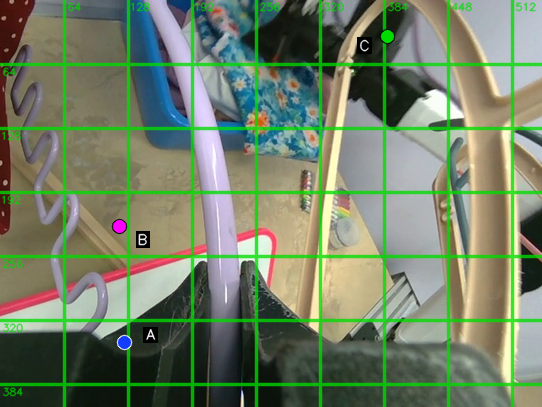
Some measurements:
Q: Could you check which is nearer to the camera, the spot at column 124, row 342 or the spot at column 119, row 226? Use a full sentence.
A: Of the spot at column 124, row 342 and the spot at column 119, row 226, the one in front from the camera's view is the spot at column 124, row 342.
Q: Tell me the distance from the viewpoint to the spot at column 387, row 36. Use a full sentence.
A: The distance from the camera to the spot at column 387, row 36 is 45.4 centimetres.
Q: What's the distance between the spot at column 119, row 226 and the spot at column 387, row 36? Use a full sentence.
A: Taking depth into account, the spot at column 119, row 226 and the spot at column 387, row 36 are 43.1 centimetres apart.
